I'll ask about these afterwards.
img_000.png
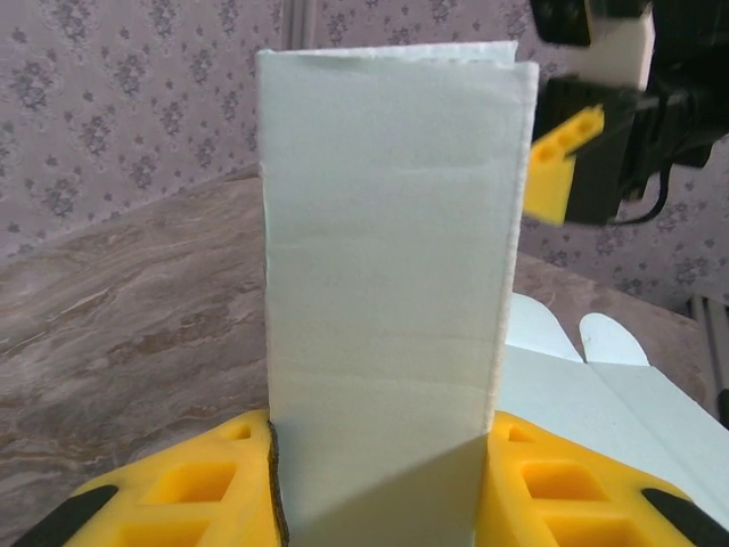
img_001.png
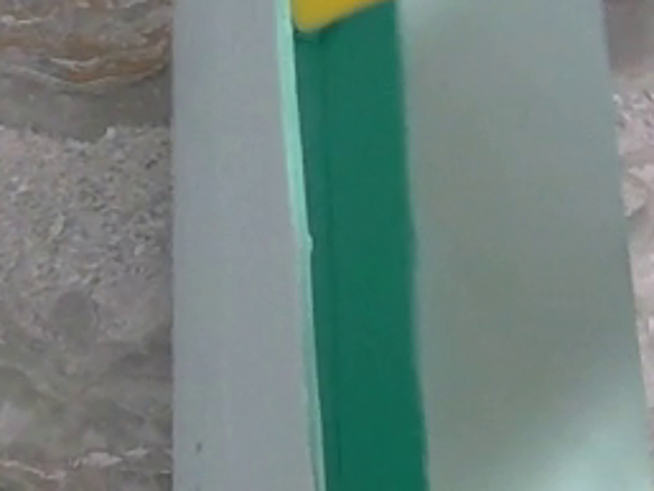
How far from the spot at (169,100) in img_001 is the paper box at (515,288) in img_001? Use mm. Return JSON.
{"answer_mm": 149}
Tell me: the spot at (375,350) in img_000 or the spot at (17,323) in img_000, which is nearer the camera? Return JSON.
{"answer": "spot at (375,350) in img_000"}
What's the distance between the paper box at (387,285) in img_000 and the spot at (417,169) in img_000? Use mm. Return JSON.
{"answer_mm": 18}
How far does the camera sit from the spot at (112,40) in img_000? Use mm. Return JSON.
{"answer_mm": 519}
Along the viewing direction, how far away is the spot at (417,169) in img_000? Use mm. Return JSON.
{"answer_mm": 63}
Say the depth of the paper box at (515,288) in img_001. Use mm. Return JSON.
{"answer_mm": 140}
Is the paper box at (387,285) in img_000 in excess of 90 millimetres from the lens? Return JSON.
{"answer": false}
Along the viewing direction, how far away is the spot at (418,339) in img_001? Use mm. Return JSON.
{"answer_mm": 132}
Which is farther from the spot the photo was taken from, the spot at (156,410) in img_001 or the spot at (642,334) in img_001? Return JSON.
{"answer": "spot at (642,334) in img_001"}
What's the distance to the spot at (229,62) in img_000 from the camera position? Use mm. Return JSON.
{"answer_mm": 686}
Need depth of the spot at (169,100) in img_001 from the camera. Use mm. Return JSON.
{"answer_mm": 265}
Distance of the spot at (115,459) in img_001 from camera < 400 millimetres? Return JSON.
{"answer": true}
